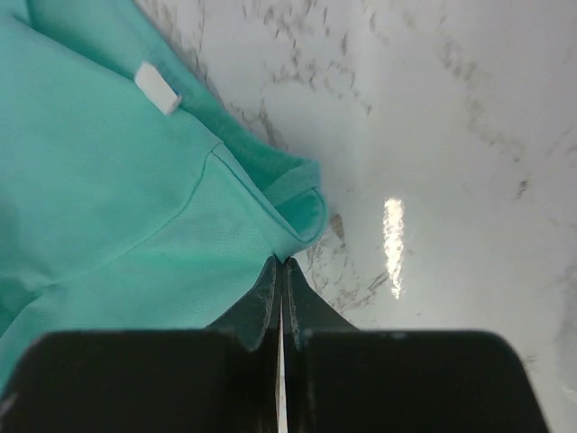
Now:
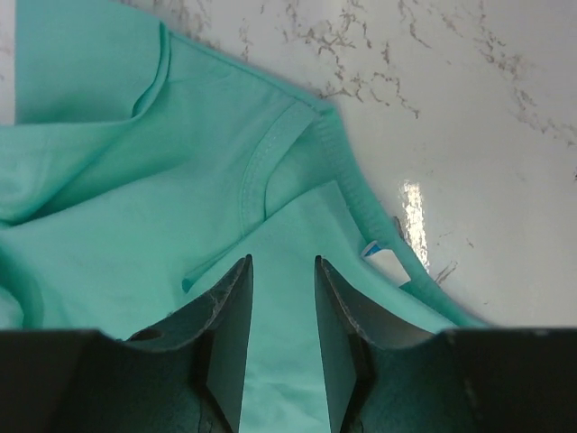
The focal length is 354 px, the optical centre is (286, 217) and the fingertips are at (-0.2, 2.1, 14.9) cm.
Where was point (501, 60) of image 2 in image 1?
[456, 69]
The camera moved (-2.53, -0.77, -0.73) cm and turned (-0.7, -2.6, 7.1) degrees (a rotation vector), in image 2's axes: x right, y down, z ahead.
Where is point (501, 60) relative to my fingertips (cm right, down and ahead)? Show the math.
Match in image 1: (456, 69)
Lens distortion: small
Without the rotation = (456, 69) rotated by (0.7, 2.6, -7.1) degrees = (457, 39)
Disparity in x = 457 − 501 = -44 px
Pixels from centre = 457 − 286 = 171 px
Depth = (focal length × move right − pixels from centre × move ahead) ÷ disparity = (354 × (-2.53) − 171 × (-0.73)) ÷ (-44) = (-895.62 − (-124.83)) ÷ (-44) = -770.79 ÷ (-44) = 17.5 cm
Right of the camera ≈ 10.8 cm
Down from the camera ≈ -7.9 cm
Offset = (right, down, depth) − fingertips = (10.8, -7.9, 17.5) − (-0.2, 2.1, 14.9) = (11.0, -10.0, 2.6) cm
Between the fingers? no
